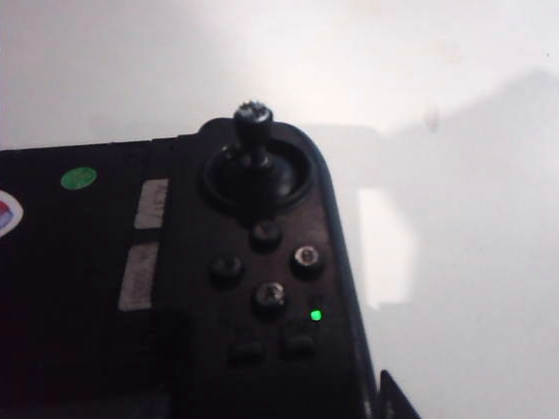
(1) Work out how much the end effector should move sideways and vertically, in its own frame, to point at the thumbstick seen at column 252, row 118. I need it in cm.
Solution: 0.8 cm left, then 4.2 cm up
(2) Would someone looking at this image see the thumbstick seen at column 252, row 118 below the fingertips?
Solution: No
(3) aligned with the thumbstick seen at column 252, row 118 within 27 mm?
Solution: No
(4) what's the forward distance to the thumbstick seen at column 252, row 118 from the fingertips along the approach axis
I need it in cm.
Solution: 3.8 cm
